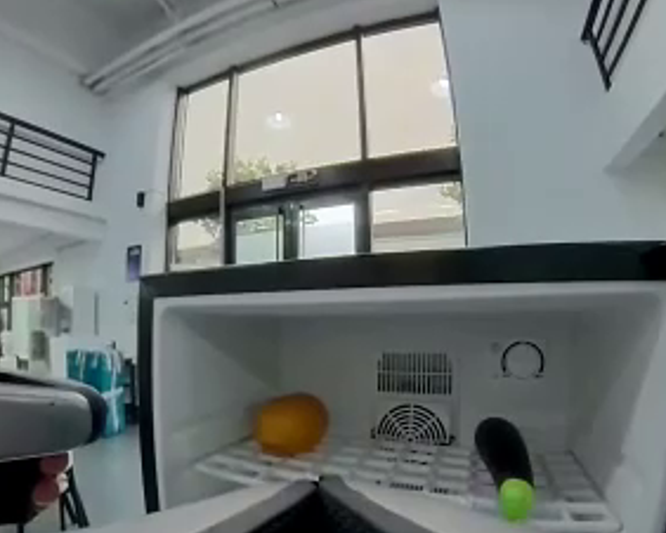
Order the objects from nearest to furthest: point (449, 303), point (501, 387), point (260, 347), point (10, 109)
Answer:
point (449, 303) < point (501, 387) < point (260, 347) < point (10, 109)

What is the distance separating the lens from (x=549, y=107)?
271.7 cm

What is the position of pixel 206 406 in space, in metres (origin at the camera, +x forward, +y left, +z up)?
(0.318, 0.123, -0.135)

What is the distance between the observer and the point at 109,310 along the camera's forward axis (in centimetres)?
405.6

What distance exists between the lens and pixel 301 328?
0.457 metres

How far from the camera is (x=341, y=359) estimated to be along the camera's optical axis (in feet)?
1.422

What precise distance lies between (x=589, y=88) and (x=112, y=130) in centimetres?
571.8

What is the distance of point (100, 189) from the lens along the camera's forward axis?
174.97 inches

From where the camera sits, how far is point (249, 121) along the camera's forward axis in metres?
4.124

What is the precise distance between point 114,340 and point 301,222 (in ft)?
9.053

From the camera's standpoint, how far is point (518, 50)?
2.867m

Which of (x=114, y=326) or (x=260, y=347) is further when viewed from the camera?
(x=114, y=326)

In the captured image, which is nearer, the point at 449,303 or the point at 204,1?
the point at 449,303

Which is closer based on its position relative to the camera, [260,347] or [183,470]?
[183,470]

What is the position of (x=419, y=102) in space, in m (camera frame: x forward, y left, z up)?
(3.406, -0.859, 1.646)

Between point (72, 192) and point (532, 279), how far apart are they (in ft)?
17.795

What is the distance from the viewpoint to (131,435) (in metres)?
3.197

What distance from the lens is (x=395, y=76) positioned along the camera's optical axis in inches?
139.22

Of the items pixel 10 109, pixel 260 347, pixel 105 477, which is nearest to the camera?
pixel 260 347

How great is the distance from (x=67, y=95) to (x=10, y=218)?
74.98 inches

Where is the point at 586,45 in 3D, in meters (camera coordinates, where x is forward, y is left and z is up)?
(2.632, -2.290, 2.044)

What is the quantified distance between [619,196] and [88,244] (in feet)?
19.676

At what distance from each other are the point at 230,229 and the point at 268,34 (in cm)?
241.7
